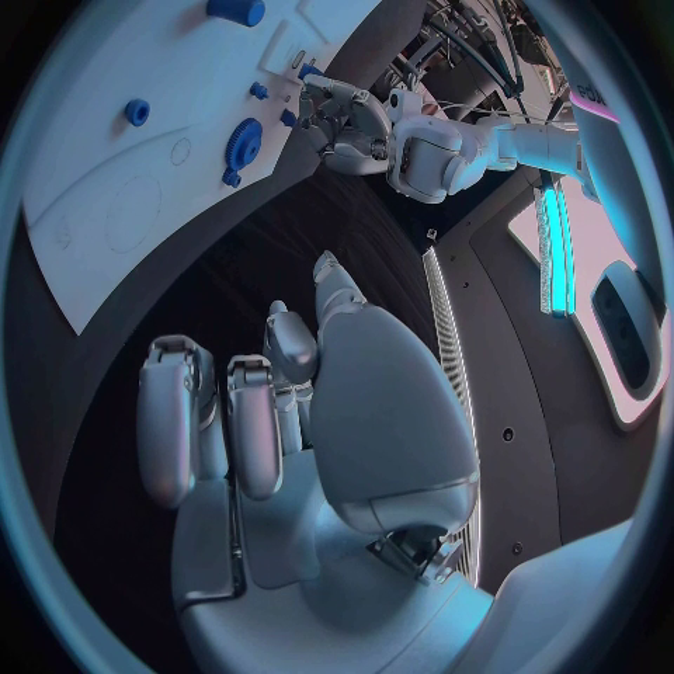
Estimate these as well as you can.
Give me the range from the camera to pixel <412, 221>. about 233.9 centimeters
please estimate depth for the gear at <240, 145> about 17.6 centimeters
From where this photo was taken, how far away is pixel <480, 243>? about 169.9 centimeters
Pixel <193, 264>: less than 49 centimeters from camera? Reply YES or NO. YES
is pixel <197, 167> further away than 34 centimeters from cam
Reply YES or NO. NO
Is pixel <490, 369> at a shallower depth than pixel <223, 166>? Reply YES or NO. NO
Judge whether pixel <471, 267> lies more than 70 centimeters away from the camera. Reply YES or NO. YES
Tell me how far it is between pixel <412, 221> and the gear at <240, 145>. about 273.4 centimeters
